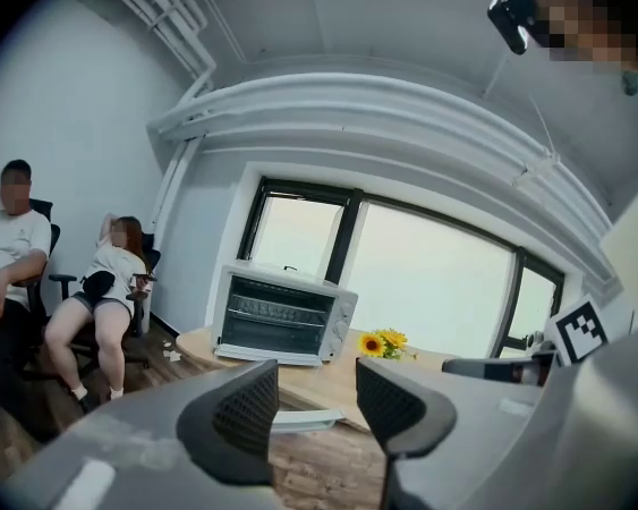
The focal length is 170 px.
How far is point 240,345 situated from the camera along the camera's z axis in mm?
436

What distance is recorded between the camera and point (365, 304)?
1.313 meters

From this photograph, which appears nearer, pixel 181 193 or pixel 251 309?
pixel 251 309

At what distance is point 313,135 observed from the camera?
117.8 centimetres

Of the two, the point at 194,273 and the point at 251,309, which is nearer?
the point at 251,309

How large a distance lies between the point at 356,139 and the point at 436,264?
1127 millimetres

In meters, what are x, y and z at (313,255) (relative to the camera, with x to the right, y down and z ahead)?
(-0.048, 0.004, 1.468)

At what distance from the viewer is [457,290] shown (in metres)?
1.157

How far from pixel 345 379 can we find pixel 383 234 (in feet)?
3.779

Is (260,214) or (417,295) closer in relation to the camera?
(417,295)

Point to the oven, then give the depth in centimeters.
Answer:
(285, 315), 48.9 centimeters

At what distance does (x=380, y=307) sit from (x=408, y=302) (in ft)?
0.761

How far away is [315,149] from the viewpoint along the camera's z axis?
1202mm

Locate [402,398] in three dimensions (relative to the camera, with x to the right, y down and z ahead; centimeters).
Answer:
(4.0, 6.6, 5.9)

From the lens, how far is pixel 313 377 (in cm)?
42.9

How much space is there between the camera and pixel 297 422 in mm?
253

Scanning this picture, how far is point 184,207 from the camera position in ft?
4.658

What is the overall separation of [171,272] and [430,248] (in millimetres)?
2357
